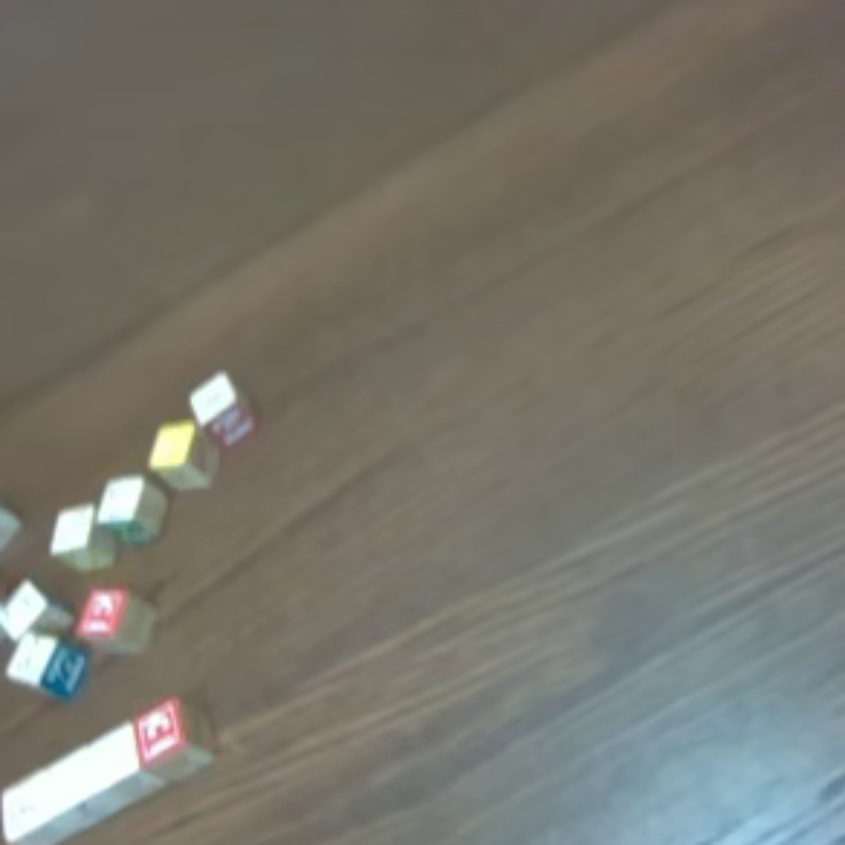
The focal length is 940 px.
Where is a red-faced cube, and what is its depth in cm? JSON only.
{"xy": [120, 617], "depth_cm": 55.9}
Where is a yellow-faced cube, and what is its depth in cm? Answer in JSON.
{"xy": [183, 458], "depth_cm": 60.6}
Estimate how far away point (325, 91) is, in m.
0.649
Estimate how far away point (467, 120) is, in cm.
69.8
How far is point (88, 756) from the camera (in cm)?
51.9
